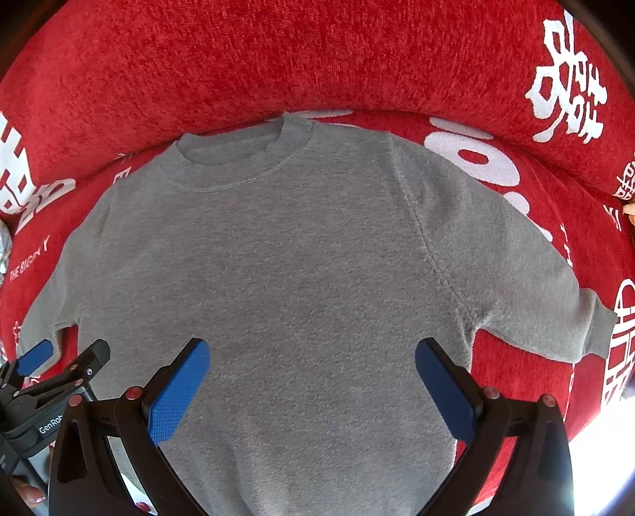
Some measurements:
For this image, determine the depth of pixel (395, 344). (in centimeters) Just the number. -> 17.1
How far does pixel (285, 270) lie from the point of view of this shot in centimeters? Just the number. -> 19.0
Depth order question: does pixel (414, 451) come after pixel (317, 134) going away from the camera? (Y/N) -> N
